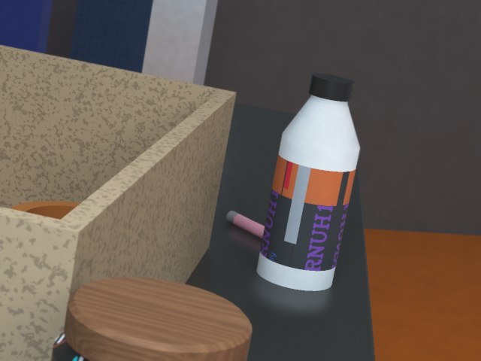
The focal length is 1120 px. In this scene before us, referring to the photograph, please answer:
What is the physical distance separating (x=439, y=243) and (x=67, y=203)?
9.337 feet

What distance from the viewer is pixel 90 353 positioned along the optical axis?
1.282ft

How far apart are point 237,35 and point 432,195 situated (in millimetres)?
877

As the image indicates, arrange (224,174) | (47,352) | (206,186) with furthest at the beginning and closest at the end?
(224,174) > (206,186) > (47,352)

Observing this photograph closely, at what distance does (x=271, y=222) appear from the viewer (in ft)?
2.60

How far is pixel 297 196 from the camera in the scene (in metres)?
0.78

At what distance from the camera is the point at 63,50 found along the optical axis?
3035mm

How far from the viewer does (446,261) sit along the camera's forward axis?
11.003ft

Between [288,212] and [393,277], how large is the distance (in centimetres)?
237.1

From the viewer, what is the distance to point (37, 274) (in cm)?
44.0

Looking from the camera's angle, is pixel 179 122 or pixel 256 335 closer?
pixel 256 335

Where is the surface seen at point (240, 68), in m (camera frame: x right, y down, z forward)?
(0.001, -0.324, 3.239)

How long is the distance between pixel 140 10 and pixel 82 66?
2057mm

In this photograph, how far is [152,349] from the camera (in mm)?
382

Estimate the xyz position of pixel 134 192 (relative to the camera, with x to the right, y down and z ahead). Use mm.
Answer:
(-50, 6, 525)

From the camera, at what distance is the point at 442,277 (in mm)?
3181

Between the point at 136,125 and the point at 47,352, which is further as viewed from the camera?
the point at 136,125
